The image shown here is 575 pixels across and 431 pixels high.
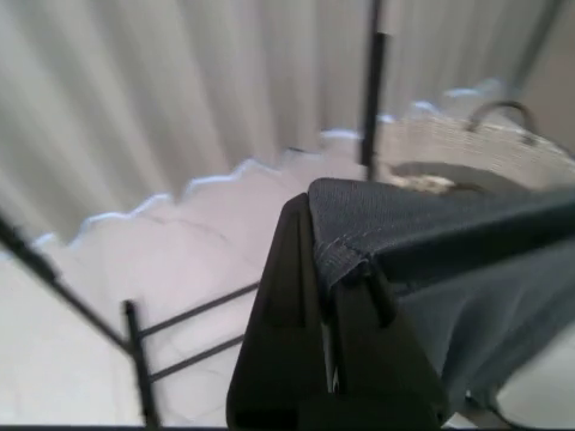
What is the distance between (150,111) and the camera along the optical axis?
4.024ft

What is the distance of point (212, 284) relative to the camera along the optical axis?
1.248 meters

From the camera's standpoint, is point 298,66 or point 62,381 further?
point 298,66

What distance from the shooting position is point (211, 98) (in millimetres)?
1274

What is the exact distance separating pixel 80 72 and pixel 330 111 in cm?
88.4

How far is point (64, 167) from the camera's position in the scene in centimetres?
125.9

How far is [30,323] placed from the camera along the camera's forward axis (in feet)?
3.920

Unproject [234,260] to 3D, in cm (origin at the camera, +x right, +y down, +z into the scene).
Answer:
(-17.8, 15.1, 130.1)

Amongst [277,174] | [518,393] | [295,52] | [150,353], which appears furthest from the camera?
[277,174]

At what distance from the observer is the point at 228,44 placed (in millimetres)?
1186

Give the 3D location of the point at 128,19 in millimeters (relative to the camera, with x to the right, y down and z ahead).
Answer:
(-424, -524, 1030)

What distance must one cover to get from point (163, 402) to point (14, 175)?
811mm

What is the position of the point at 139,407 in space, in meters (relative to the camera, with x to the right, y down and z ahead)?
(-0.382, 0.497, 0.990)

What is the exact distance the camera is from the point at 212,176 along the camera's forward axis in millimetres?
1537

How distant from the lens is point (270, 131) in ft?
4.683

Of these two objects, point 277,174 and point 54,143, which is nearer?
point 54,143

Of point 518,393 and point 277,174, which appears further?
point 277,174

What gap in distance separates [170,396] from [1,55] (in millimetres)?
980

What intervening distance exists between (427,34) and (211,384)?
1.391 metres

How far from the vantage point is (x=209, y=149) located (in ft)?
4.682

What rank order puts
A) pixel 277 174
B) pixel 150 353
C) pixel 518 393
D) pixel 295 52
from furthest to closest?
pixel 277 174
pixel 295 52
pixel 150 353
pixel 518 393

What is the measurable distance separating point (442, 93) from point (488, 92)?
239mm

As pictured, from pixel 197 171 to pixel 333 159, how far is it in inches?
21.44
